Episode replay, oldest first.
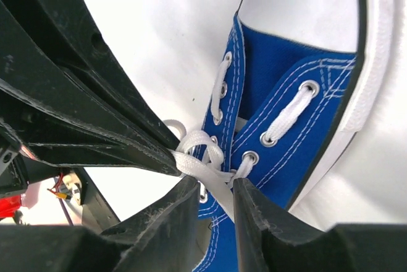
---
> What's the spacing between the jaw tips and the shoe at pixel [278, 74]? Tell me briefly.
Estimated at 7 cm.
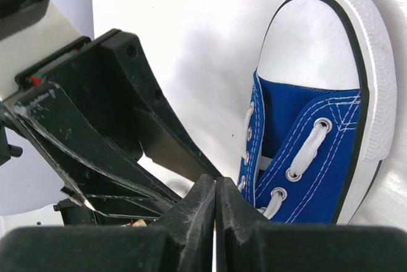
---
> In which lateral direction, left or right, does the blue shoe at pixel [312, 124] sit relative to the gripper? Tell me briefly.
I'm going with right.
